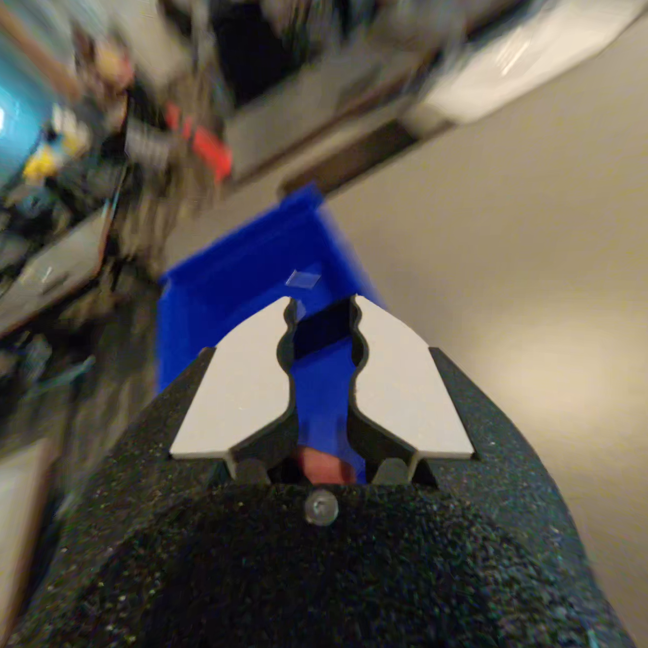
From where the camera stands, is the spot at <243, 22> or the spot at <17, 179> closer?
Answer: spot at <243, 22>
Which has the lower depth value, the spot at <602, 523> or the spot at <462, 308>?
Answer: spot at <602, 523>
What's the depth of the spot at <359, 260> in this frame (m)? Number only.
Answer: 0.37
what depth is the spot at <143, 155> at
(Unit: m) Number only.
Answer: 3.37
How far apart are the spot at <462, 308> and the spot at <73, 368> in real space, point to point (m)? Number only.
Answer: 3.17
